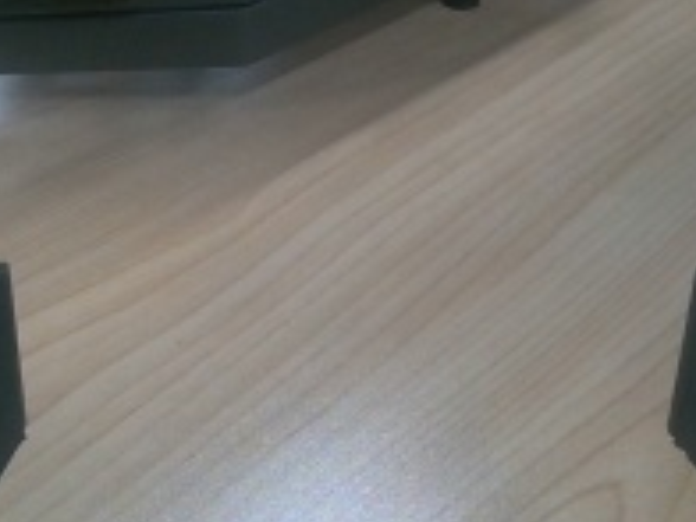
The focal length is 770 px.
**Question:** Would the surface at x=491, y=140 be more than 5 inches from the camera in this shot?
A: No
B: Yes
**Answer:** B: Yes

**Question:** What's the range from the camera to the surface at x=47, y=207?
A: 8.4 inches
B: 4.1 inches
C: 34.4 inches
D: 16.9 inches
**Answer:** A: 8.4 inches

**Question:** Along the viewing direction, how far away is the surface at x=40, y=463?
A: 5.9 inches
B: 12.1 inches
C: 24.9 inches
**Answer:** A: 5.9 inches

**Question:** Determine whether the surface at x=229, y=189 or the surface at x=676, y=317 is closer to the camera.
A: the surface at x=676, y=317
B: the surface at x=229, y=189
**Answer:** A: the surface at x=676, y=317

**Question:** Which has the larger depth value, the surface at x=381, y=392 or the surface at x=651, y=165?
A: the surface at x=381, y=392
B: the surface at x=651, y=165
**Answer:** B: the surface at x=651, y=165

**Question:** For the log: distance between the surface at x=47, y=207 and the surface at x=651, y=165?
A: 2.3 inches
B: 4.0 inches
C: 1.3 inches
D: 6.9 inches
**Answer:** D: 6.9 inches

